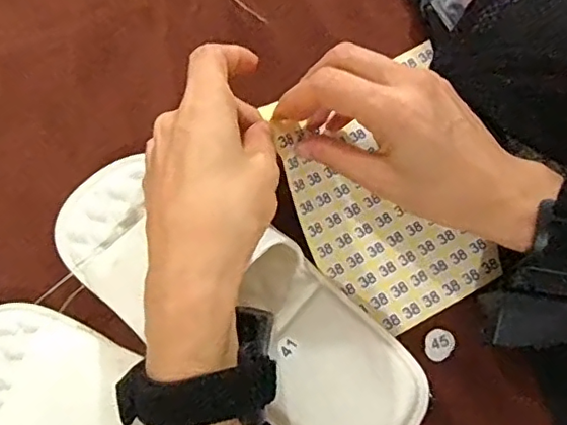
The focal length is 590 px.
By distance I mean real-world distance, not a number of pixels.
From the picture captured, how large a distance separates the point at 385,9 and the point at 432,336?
0.730 ft

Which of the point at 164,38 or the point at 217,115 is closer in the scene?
the point at 217,115

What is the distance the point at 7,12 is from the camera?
0.42m

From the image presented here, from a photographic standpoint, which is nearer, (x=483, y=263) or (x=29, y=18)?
(x=483, y=263)

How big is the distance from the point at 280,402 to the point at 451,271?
0.416 feet

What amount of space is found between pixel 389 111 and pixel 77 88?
22.1 cm

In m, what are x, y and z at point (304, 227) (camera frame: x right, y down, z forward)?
(0.013, 0.009, 0.354)

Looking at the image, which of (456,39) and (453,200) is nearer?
(453,200)

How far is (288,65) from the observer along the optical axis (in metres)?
0.39

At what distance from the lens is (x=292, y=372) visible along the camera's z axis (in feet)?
1.08

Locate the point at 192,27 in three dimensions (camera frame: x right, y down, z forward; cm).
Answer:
(-6.1, -12.5, 40.4)

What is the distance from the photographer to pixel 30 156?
38.9 centimetres

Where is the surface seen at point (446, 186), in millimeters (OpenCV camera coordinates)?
(85, -13, 304)

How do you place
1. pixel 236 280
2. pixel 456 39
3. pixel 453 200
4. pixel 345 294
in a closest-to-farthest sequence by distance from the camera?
pixel 236 280, pixel 453 200, pixel 345 294, pixel 456 39

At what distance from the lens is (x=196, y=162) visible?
26.8 cm

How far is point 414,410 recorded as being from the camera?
31.7 cm

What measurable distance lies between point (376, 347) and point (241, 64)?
17.6 centimetres

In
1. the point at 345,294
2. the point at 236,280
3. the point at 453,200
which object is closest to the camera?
the point at 236,280

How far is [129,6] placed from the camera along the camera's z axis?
412mm

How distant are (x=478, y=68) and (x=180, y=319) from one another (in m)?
0.26

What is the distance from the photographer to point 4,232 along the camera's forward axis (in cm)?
37.4

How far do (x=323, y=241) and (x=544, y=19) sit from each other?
193 millimetres

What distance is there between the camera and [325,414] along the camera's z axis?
1.052ft
